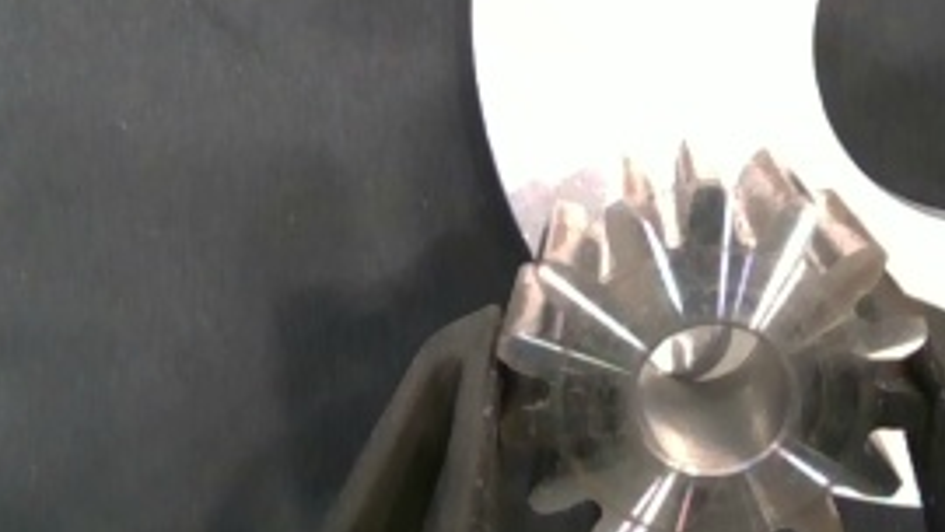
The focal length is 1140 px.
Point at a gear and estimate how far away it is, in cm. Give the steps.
Position in the image: (708, 320)
Edge pixels: (500, 333), (876, 395)
Apparent size = √((876 − 500)² + (395 − 333)²) = 381 px
Actual size ≈ 3.6 cm
Depth = focal length × actual size / apparent size = 1140 × 3.6 / 381 = 10.8 cm
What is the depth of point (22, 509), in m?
0.182
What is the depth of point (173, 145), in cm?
15.8
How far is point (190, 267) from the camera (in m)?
0.165
